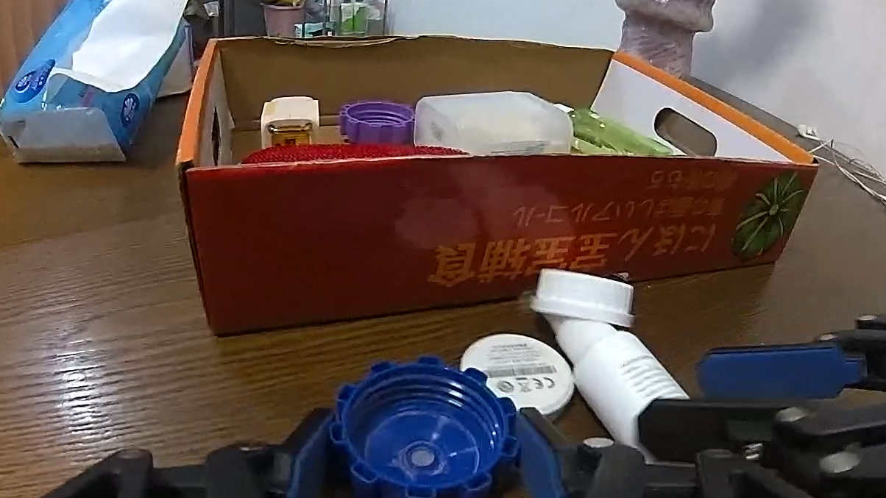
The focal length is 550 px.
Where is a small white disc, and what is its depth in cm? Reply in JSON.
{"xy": [516, 369], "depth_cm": 18.9}
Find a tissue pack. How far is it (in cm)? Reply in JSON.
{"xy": [96, 90], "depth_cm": 27.2}
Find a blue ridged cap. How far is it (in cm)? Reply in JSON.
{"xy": [424, 443], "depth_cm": 15.5}
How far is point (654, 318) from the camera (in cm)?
23.9
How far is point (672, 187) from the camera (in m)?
0.223
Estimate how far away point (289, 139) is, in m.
0.288
